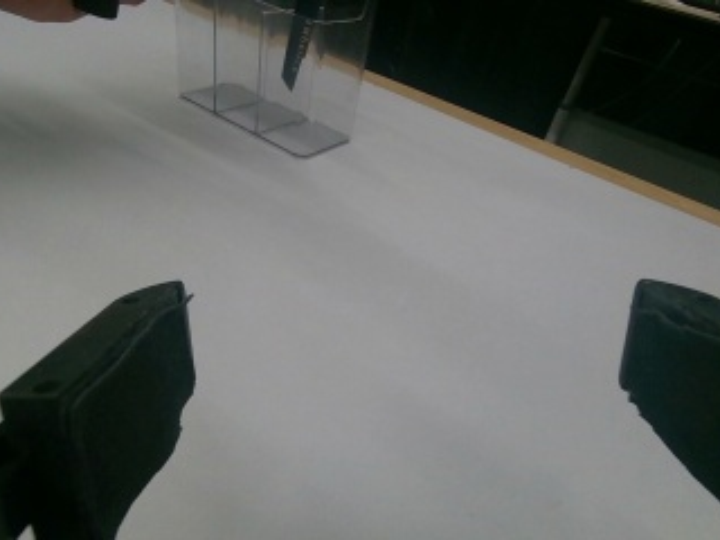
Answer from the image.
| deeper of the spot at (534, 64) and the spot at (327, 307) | The spot at (534, 64) |
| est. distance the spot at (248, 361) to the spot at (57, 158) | 18.1cm |
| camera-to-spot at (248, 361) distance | 19.0cm |
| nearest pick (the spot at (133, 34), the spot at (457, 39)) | The spot at (133, 34) |
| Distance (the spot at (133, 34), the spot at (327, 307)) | 39.6cm |
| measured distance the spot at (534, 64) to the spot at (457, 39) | 26.9cm |
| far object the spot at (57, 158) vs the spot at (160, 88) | The spot at (160, 88) |
